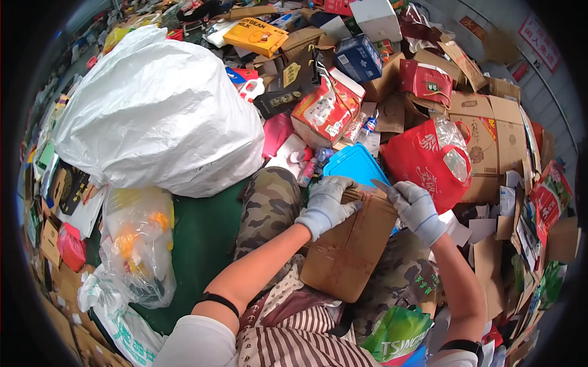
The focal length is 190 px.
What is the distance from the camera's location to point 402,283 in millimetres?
374

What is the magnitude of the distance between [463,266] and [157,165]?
0.69 metres

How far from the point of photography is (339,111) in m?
0.81

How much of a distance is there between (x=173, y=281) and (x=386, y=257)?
2.473 ft

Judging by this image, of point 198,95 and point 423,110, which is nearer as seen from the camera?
point 198,95

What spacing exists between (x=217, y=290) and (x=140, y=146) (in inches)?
14.50

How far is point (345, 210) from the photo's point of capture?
1.197 ft

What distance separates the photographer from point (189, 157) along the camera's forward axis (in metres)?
0.44

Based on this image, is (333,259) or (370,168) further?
(370,168)

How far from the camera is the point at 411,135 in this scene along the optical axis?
0.77 metres

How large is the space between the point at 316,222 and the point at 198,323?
0.27m

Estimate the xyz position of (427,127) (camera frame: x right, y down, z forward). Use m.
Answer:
(0.579, -0.279, 0.727)

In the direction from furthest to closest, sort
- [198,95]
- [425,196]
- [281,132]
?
1. [281,132]
2. [198,95]
3. [425,196]

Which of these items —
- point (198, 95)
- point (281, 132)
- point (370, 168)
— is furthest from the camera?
point (281, 132)

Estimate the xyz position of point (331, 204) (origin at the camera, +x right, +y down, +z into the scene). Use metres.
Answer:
(0.051, 0.035, 0.358)

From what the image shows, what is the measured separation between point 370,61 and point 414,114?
1.349ft

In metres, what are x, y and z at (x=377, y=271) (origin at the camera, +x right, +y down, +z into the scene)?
(0.191, 0.227, 0.434)

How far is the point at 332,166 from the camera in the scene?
0.76 m

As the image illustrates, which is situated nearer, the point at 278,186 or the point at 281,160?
the point at 278,186

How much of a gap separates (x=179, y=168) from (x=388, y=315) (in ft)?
2.81

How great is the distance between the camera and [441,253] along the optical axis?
24.5 centimetres

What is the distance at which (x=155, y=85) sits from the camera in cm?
26.1

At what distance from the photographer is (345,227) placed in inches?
16.44
